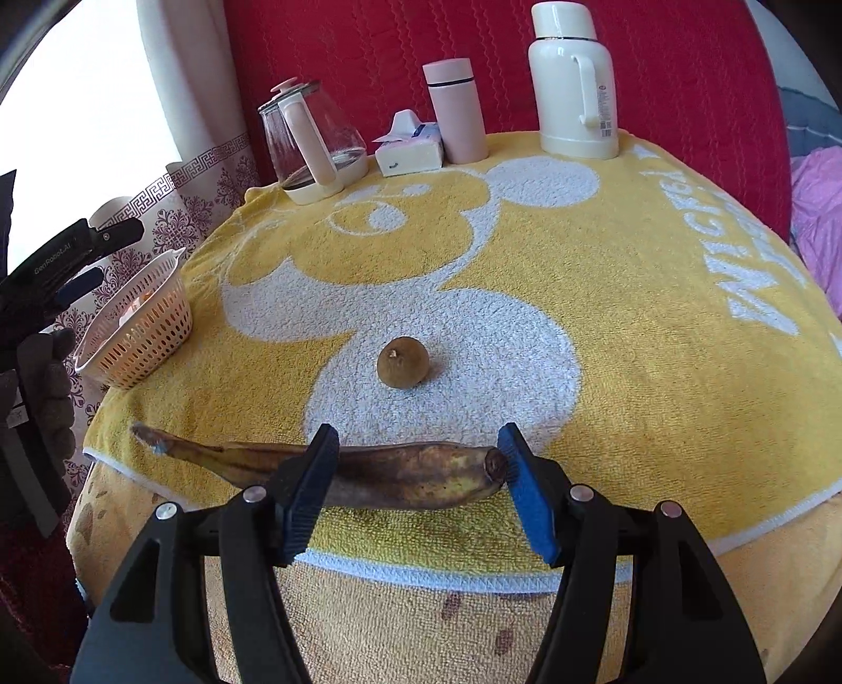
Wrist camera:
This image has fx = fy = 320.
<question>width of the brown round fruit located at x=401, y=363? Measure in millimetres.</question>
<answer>Around 28 mm, I'd say.</answer>
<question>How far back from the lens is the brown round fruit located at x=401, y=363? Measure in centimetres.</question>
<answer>I'd say 16.4 cm.</answer>
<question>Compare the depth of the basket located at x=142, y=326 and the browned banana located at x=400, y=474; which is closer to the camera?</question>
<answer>The browned banana is closest.</answer>
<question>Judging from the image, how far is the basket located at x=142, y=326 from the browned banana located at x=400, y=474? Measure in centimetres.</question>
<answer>27.5 cm or so.</answer>
